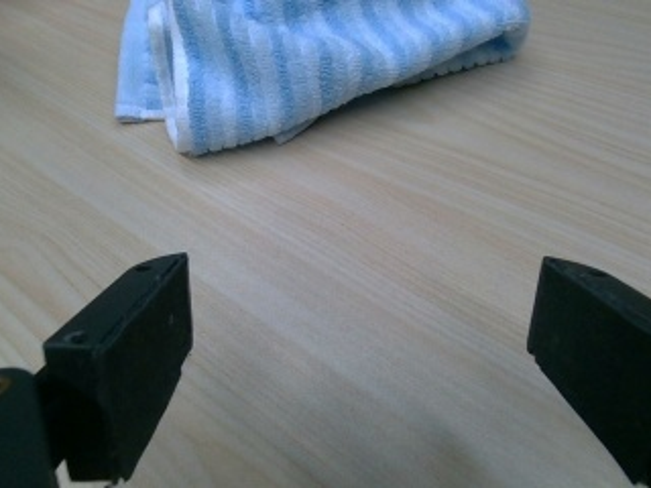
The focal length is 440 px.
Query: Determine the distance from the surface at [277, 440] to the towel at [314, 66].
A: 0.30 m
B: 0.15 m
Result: B: 0.15 m
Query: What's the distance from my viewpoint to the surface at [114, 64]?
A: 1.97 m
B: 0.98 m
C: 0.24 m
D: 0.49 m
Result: C: 0.24 m
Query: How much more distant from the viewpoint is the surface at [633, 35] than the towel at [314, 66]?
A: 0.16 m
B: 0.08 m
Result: B: 0.08 m
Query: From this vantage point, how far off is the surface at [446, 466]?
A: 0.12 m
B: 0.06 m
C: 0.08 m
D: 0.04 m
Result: A: 0.12 m
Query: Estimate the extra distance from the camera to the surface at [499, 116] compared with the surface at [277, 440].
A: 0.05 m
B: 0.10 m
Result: B: 0.10 m
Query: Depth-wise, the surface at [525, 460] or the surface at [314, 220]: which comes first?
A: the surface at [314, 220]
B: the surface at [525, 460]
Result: B: the surface at [525, 460]
